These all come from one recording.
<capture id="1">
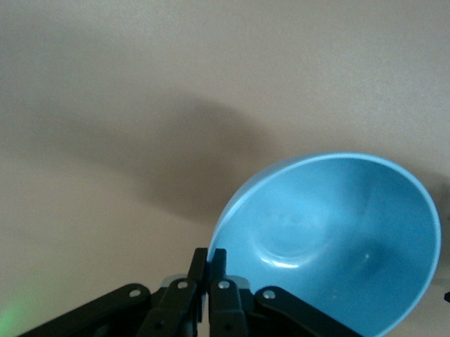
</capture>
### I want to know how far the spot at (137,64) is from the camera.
Around 0.271 m.

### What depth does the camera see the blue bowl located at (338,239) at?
Around 0.189 m.

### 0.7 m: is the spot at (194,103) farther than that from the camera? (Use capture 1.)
No.

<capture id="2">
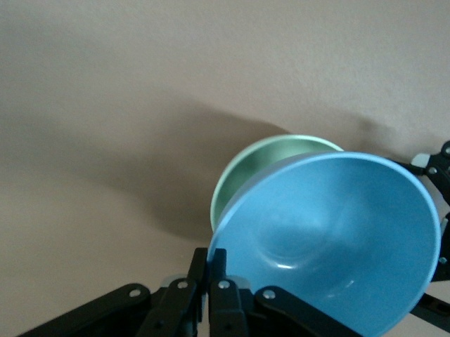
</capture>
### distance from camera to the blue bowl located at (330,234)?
Around 0.186 m.

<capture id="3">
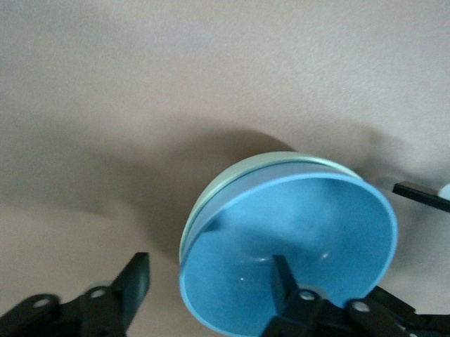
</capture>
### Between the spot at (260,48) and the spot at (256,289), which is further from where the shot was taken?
The spot at (256,289).

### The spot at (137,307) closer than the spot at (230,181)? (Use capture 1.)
Yes.

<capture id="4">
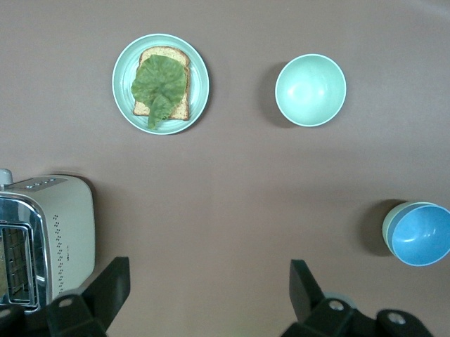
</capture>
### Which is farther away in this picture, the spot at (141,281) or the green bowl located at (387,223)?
The spot at (141,281).

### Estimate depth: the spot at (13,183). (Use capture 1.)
Around 0.320 m.

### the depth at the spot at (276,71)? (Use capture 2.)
Around 0.245 m.

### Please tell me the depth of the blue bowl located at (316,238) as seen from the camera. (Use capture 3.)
Around 0.215 m.

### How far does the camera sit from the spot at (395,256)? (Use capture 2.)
Around 0.159 m.

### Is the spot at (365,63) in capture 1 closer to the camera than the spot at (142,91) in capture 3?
No.

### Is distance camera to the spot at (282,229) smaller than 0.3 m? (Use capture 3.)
Yes.

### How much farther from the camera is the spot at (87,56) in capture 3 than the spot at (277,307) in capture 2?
0.068 m.

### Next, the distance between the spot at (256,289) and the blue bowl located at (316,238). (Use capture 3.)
Around 0.061 m.

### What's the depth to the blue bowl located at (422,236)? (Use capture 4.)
Around 0.590 m.

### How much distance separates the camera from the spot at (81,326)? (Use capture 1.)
Around 0.091 m.

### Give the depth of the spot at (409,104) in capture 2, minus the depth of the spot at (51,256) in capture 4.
-0.202 m.

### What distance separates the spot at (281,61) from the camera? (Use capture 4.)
Around 0.561 m.

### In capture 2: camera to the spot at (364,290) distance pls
Around 0.170 m.

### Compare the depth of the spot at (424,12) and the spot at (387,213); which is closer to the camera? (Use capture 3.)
The spot at (387,213).

